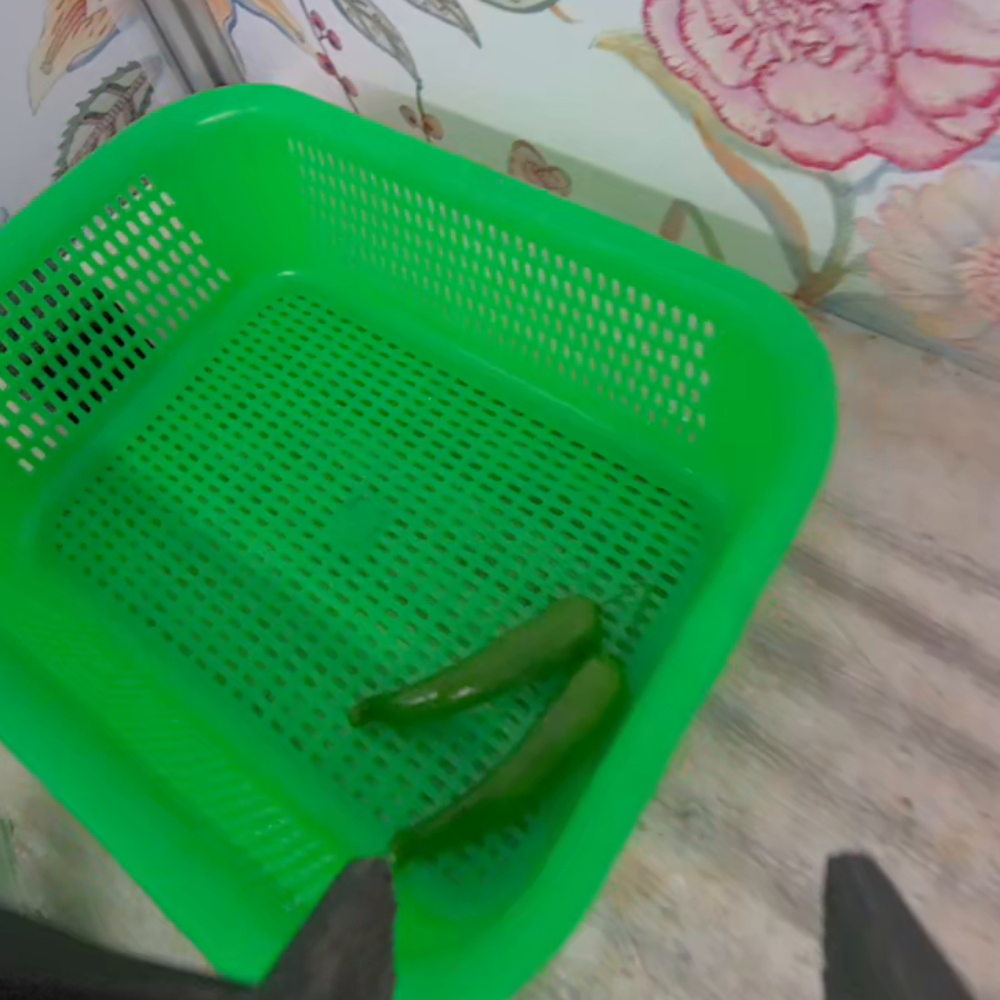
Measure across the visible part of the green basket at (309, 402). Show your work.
Physical span ≈ 27.9 cm
Edge pixels: (102, 840), (471, 165)
Span in pixels = √((471 - 102)² + (840 - 165)²) = 769 px
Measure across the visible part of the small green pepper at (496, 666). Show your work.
Physical span ≈ 9.4 cm
Edge pixels: (384, 725), (600, 614)
Span in pixels = √((600 - 384)² + (725 - 614)²) = 243 px
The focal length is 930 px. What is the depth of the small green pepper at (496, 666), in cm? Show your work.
Distance = focal length · physical span / span in pixels = 930 · 9.4 / 243 = 36.0 cm
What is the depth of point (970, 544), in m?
0.396
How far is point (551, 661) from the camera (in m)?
0.366
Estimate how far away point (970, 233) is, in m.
0.383
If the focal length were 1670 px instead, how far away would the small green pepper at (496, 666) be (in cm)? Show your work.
Distance = focal length · physical span / span in pixels = 1670 · 9.4 / 243 = 64.6 cm
